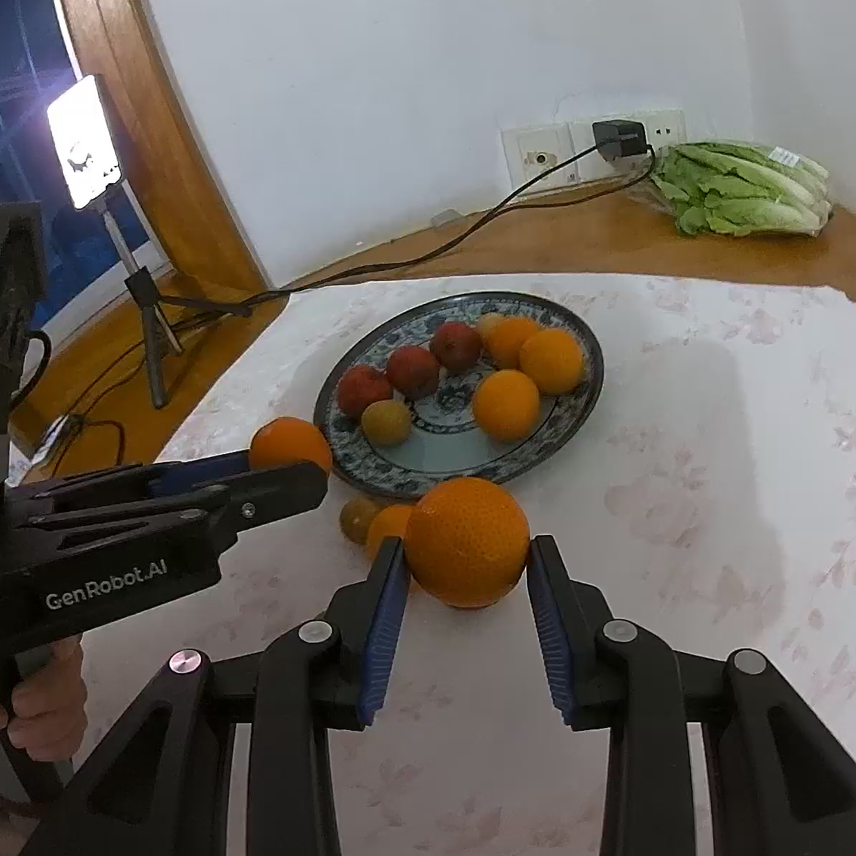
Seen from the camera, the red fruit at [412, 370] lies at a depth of 25 cm.
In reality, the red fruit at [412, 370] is 3 cm wide.
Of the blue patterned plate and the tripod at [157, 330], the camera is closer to the blue patterned plate.
